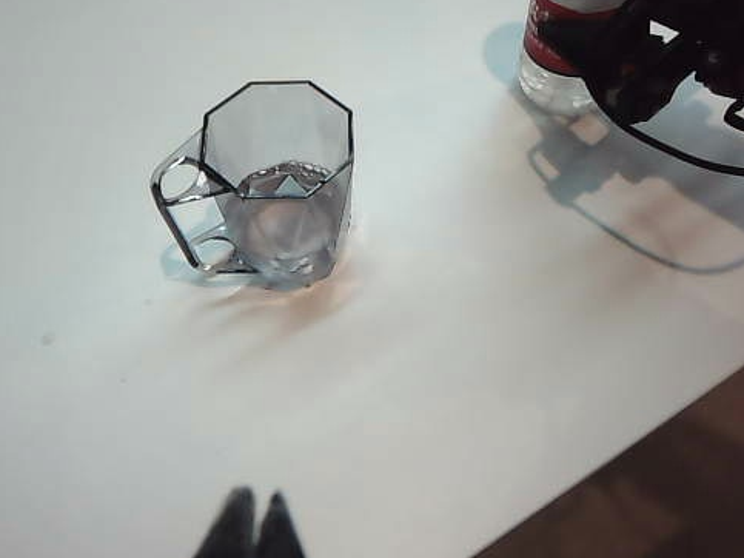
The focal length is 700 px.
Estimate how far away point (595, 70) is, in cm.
40.3
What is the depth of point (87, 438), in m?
0.38
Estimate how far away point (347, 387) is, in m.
0.39
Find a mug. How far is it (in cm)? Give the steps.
Location: (271, 153)
Edges: (244, 273), (259, 82)
Size in pixels = sqrt((259 - 244)^2 + (273 - 82)^2) = 192 px
True size ≈ 11.2 cm
Depth = focal length * true size / size in pixels = 700 * 11.2 / 192 = 40.8 cm
